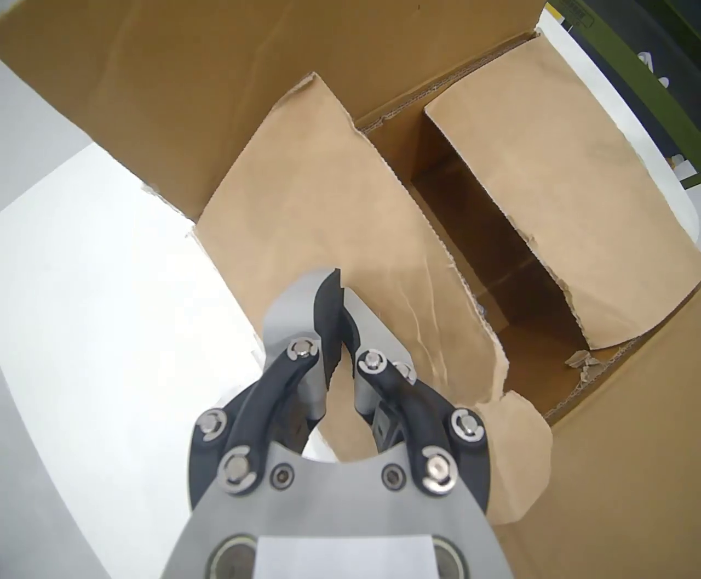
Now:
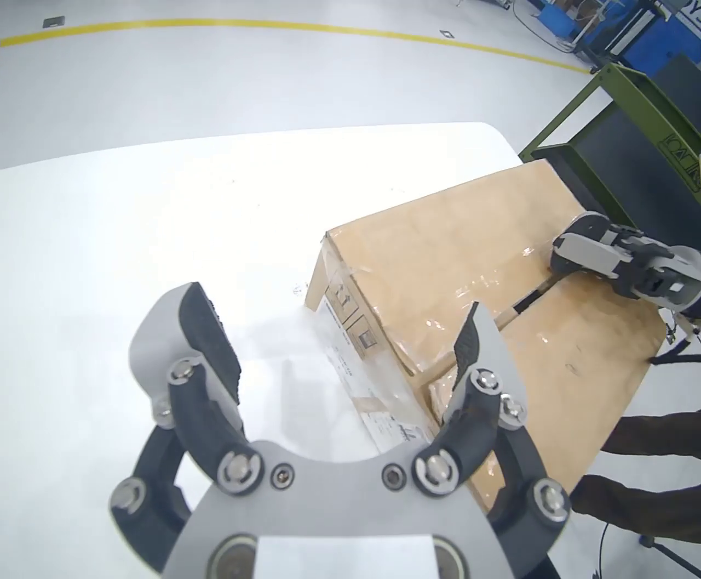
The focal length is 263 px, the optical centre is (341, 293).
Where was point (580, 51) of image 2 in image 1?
out of view
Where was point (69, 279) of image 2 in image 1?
[76, 296]
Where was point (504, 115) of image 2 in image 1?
out of view
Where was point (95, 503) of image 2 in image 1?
[152, 458]
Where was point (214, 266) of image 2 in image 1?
[183, 250]
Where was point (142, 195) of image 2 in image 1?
[102, 200]
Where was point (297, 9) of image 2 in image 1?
out of view
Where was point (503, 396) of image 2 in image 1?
moved
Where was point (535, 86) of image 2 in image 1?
out of view
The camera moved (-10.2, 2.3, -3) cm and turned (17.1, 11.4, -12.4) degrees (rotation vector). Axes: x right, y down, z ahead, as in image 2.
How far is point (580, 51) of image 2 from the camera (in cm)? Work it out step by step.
Match in image 1: out of view, so can't triangulate
Depth by eye ~ 322.1 cm
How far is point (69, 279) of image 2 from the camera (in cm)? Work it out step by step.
Match in image 1: (76, 296)
Lens distortion: too large to triangulate
Depth by eye ~ 27.7 cm
